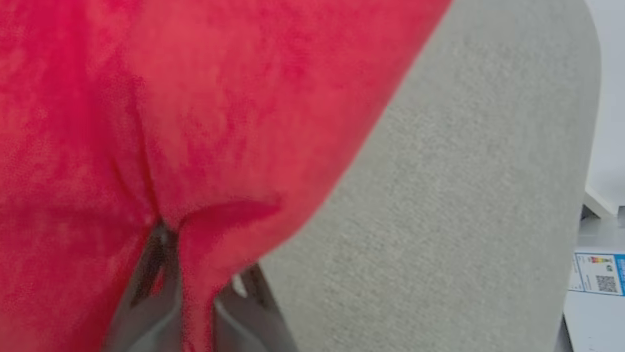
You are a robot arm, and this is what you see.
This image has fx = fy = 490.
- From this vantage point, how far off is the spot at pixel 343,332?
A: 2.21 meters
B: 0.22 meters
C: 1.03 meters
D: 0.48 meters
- B
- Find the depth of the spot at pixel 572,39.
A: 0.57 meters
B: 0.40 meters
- B
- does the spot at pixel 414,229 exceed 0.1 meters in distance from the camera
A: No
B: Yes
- B
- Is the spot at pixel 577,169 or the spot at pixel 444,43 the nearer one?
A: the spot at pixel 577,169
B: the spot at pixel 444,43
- B
